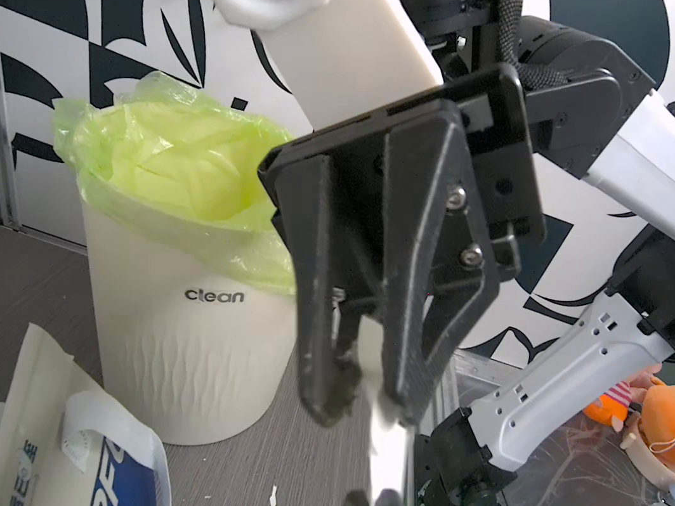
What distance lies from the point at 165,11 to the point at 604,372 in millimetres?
659

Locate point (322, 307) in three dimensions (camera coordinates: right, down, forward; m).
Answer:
(-0.003, 0.014, 0.116)

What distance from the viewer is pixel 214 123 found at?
526mm

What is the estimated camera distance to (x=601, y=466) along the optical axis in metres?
0.64

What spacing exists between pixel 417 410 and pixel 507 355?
2.513 ft

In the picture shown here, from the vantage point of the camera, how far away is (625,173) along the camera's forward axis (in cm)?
25.5

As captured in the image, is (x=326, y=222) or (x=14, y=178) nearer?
(x=326, y=222)

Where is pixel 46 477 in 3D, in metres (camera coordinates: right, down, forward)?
(-0.156, 0.114, 0.235)

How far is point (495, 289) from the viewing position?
0.470 ft

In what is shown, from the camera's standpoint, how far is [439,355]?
0.12 meters

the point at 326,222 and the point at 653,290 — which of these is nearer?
the point at 326,222

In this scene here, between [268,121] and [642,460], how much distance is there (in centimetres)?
75.5

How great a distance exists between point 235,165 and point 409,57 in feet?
1.50

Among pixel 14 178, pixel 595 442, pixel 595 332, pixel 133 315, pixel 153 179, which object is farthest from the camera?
pixel 14 178

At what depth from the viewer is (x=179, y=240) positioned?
0.34 m

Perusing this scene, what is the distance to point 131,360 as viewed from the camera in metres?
0.44

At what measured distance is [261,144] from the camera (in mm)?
550

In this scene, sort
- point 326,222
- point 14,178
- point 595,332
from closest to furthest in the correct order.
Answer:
point 326,222, point 595,332, point 14,178

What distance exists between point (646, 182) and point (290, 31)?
9.68 inches

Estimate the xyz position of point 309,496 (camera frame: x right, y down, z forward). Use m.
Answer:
(-0.031, 0.271, 0.494)

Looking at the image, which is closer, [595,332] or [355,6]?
[355,6]

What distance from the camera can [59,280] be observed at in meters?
0.67

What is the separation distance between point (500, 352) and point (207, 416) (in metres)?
0.55
